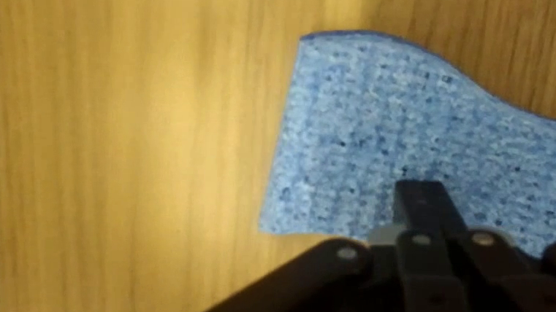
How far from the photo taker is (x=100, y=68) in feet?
0.631

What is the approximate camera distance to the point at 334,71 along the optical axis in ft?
0.554

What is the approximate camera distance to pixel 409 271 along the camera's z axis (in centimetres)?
10.9

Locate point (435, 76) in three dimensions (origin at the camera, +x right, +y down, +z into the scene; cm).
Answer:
(5.0, -2.5, 16.5)

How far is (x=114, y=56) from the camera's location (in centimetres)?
19.1

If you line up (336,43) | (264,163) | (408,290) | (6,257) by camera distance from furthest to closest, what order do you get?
1. (6,257)
2. (264,163)
3. (336,43)
4. (408,290)

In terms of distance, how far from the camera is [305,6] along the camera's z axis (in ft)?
0.582

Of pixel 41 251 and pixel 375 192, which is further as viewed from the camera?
pixel 41 251

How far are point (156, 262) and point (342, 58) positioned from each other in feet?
0.335

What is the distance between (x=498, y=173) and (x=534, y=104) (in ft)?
0.089

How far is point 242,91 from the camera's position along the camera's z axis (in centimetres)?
18.6

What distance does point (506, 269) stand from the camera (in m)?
0.112

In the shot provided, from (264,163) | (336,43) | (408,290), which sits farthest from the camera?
(264,163)

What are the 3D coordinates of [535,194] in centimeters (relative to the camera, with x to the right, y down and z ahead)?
(8.4, 1.3, 16.9)

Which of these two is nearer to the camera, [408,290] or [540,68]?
[408,290]

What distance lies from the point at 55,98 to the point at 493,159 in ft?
0.500

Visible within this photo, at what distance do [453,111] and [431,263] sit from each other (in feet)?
0.222

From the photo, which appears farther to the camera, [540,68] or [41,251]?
[41,251]

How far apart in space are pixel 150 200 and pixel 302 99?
0.226ft

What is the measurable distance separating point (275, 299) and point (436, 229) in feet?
0.168

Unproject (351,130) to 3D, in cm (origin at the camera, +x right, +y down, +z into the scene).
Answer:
(2.4, -0.8, 17.2)

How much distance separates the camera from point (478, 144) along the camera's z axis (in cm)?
16.8

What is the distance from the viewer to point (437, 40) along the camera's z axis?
0.173 m
